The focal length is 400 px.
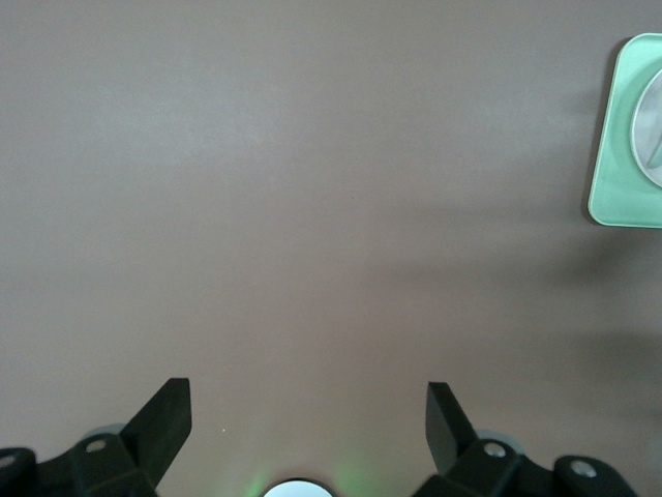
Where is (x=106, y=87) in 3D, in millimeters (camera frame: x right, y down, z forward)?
(-322, -233, 560)

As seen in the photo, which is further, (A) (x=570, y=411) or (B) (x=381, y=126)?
(A) (x=570, y=411)

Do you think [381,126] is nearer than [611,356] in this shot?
Yes

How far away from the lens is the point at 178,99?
56.5cm

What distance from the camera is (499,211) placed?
23.84 inches

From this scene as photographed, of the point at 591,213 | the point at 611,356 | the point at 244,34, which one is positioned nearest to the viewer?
the point at 244,34

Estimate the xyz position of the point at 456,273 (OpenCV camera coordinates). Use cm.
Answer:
(19.1, 3.3, 62.4)

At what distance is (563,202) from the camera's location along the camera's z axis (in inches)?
23.78

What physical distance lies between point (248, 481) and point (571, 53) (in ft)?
2.78

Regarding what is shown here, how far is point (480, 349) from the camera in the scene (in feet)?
2.13

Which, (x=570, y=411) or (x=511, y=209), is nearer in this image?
(x=511, y=209)

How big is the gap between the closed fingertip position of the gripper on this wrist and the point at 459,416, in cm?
6.5

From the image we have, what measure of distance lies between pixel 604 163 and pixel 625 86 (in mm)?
107

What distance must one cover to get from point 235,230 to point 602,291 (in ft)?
1.92

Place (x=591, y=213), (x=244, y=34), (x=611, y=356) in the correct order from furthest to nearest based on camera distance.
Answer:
1. (x=611, y=356)
2. (x=591, y=213)
3. (x=244, y=34)

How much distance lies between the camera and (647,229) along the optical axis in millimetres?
615

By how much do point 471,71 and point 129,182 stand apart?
1.702ft

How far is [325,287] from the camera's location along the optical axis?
62.5 centimetres

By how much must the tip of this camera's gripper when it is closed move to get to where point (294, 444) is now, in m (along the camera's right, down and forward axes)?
(-0.058, 0.265, 0.517)

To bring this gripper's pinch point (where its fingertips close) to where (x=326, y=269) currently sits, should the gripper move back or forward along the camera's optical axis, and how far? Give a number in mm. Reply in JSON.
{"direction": "forward", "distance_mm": 455}

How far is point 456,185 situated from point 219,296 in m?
0.40

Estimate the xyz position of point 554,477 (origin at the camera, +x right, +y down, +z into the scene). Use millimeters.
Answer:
(55, 56, 99)

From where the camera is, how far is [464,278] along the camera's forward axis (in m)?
0.63

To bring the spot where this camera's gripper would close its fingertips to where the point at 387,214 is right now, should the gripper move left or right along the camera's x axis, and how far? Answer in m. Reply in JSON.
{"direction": "right", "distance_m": 0.090}

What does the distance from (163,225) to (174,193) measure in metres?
0.05

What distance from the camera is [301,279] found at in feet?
2.04

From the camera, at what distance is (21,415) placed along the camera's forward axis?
664 millimetres
